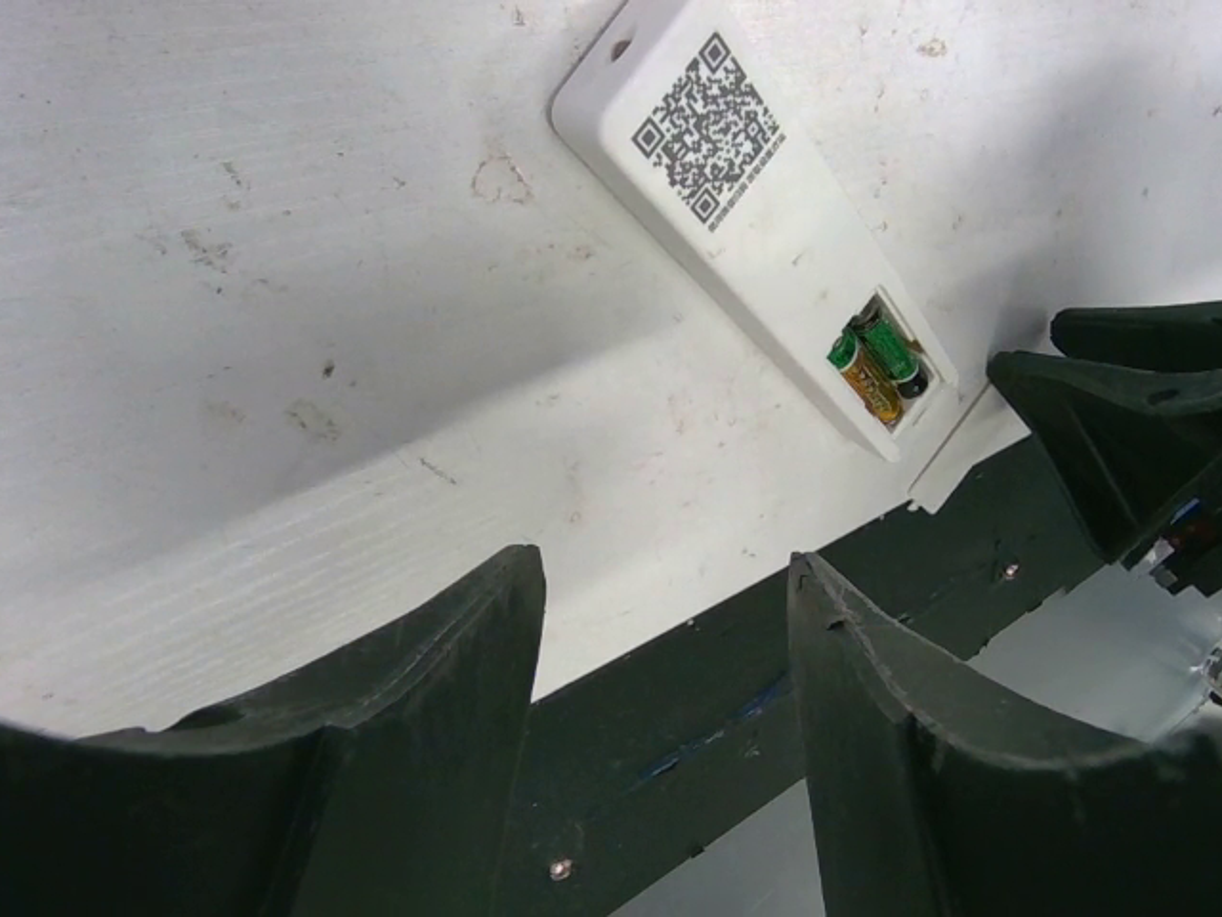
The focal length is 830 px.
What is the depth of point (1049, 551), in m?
0.416
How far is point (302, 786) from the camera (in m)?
0.060
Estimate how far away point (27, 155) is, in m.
0.117
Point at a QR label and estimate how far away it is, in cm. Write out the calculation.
Pixel: (711, 134)
Endpoints: (670, 186), (751, 85)
Size in the image = sqrt((751 - 670)^2 + (186 - 85)^2) = 129 px
Physical size: about 2.5 cm
Depth = focal length * physical size / size in the image = 830 * 2.5 / 129 = 16.1 cm
